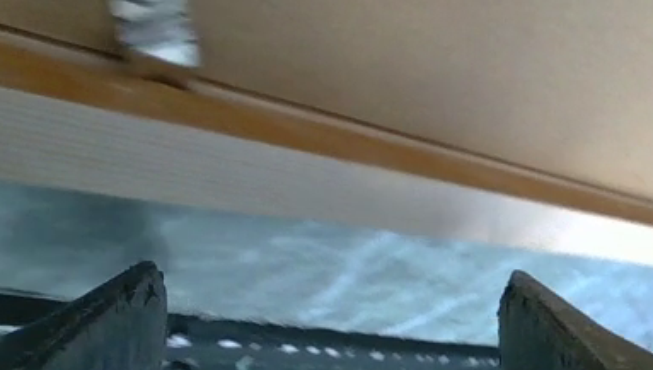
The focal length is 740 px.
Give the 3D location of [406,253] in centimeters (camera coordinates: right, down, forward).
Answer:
(2.1, 1.8, 19.1)

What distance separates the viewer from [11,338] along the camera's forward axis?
10.2cm

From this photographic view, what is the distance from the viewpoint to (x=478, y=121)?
143 mm

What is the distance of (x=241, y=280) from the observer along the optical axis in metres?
0.171

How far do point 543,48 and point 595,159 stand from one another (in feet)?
0.171

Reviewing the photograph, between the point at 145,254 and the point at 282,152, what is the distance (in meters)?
0.046

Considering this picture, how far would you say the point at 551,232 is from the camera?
0.181 metres

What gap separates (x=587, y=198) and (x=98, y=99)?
0.412 ft

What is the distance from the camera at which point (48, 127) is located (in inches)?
3.98

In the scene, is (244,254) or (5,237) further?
(244,254)

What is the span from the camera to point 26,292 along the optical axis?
0.477 feet

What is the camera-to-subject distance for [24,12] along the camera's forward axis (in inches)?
3.67

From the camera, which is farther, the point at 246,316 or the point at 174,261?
the point at 246,316

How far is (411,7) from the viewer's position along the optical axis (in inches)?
4.37

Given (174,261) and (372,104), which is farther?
(174,261)

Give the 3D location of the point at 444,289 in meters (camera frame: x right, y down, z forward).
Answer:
(0.035, 0.031, 0.219)

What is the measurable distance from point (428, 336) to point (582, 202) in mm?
89

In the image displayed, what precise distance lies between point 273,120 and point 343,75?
13 millimetres

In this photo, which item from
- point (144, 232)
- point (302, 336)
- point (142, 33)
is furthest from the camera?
point (302, 336)

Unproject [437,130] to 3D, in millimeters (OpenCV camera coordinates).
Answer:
(21, -10, 141)

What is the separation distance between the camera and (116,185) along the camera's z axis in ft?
0.377

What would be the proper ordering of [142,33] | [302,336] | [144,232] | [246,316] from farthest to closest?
[302,336] → [246,316] → [144,232] → [142,33]
